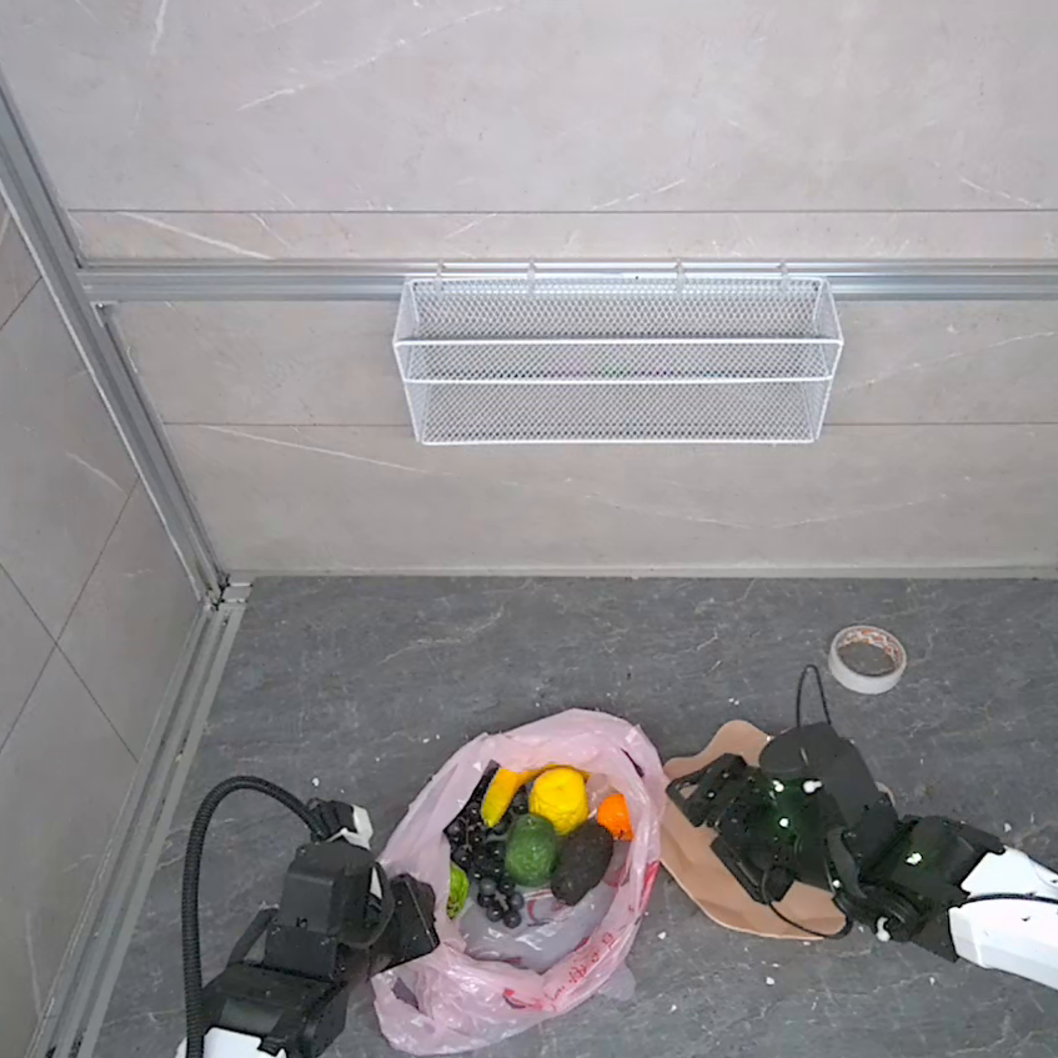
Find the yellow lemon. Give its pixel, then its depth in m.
(562, 793), 0.955 m
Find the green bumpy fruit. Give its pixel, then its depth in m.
(532, 847), 0.913 m
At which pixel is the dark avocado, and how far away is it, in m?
(583, 853), 0.922 m
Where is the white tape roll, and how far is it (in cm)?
(850, 677), 110.9 cm
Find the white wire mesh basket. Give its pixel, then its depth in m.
(740, 376), 0.893 m
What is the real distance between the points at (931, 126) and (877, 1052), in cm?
85.2
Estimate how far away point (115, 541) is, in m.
1.034
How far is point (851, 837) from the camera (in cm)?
61.6
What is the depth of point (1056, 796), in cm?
102.2
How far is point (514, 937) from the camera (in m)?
0.910
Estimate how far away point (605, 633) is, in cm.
117.1
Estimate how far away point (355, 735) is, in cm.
106.9
